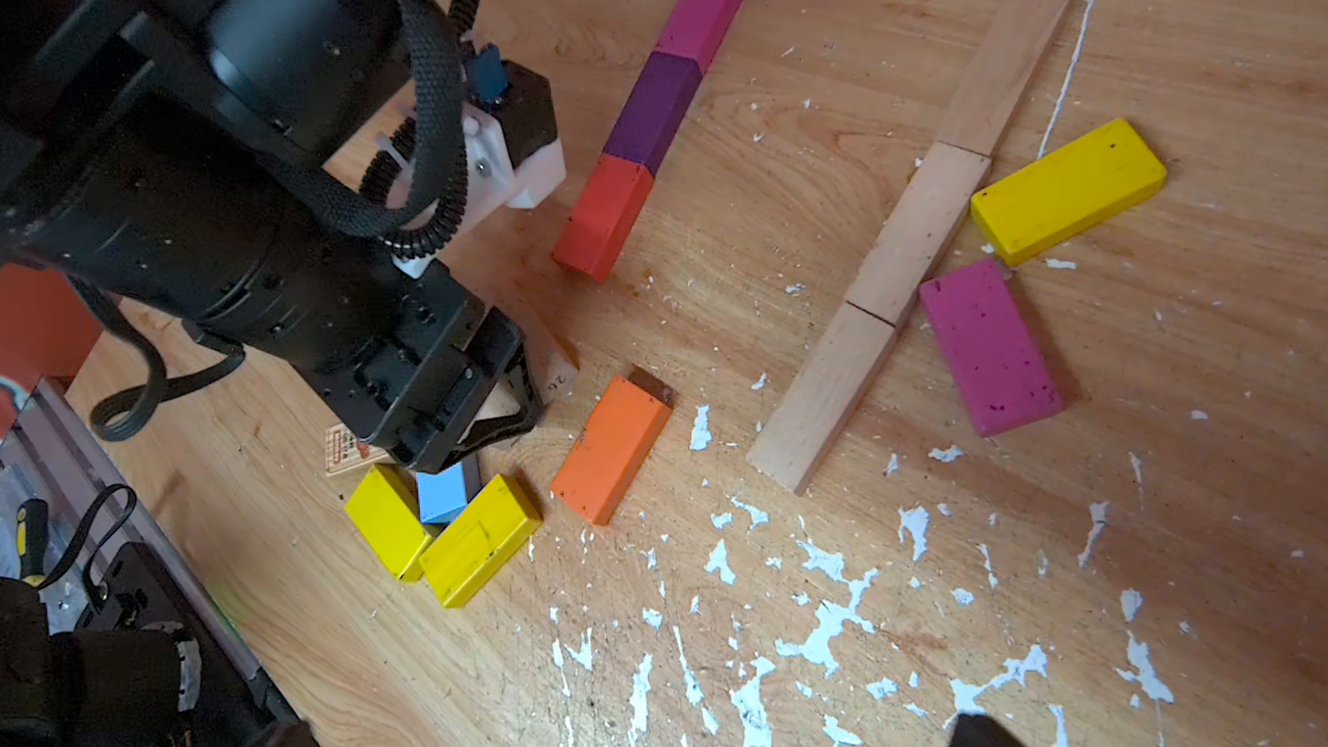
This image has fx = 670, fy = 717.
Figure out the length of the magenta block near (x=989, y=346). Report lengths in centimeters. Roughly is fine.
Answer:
Approximately 6 centimeters.
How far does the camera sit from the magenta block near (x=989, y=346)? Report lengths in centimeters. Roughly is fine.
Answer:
I'd estimate 26 centimeters.
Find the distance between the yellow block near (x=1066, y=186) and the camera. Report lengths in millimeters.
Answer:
That's 261 millimeters.
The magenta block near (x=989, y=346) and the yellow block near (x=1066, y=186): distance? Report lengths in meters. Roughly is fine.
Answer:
Somewhere around 0.07 meters.
